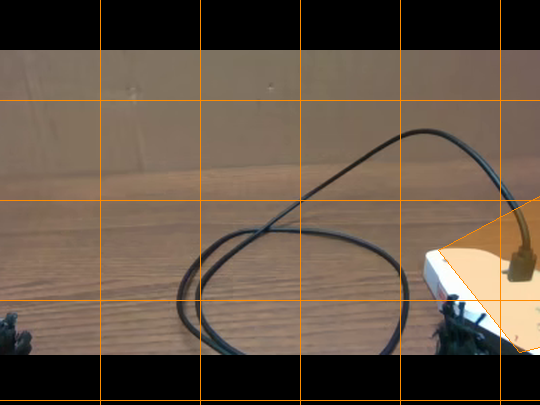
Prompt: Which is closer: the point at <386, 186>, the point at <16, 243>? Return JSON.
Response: {"answer": "point at <16, 243>"}

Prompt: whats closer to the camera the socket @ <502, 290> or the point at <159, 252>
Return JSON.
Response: {"answer": "socket @ <502, 290>"}

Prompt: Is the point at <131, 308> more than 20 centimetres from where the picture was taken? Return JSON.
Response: {"answer": true}

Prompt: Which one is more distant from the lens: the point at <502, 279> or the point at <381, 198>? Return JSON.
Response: {"answer": "point at <381, 198>"}

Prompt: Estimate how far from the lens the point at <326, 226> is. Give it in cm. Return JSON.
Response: {"answer_cm": 49.5}

